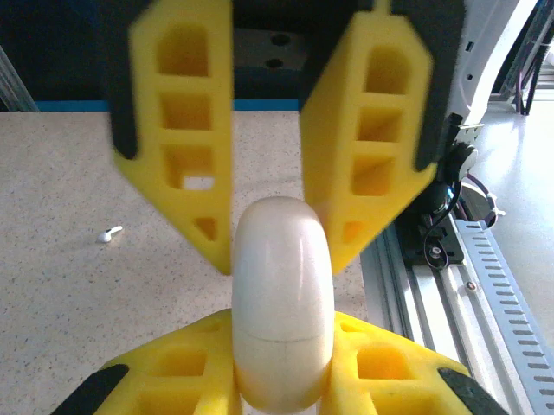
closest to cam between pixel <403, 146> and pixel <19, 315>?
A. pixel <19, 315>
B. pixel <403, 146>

B

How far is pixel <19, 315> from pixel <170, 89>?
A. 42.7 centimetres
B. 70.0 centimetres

A

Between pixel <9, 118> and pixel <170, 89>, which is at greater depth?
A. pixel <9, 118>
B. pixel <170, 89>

A

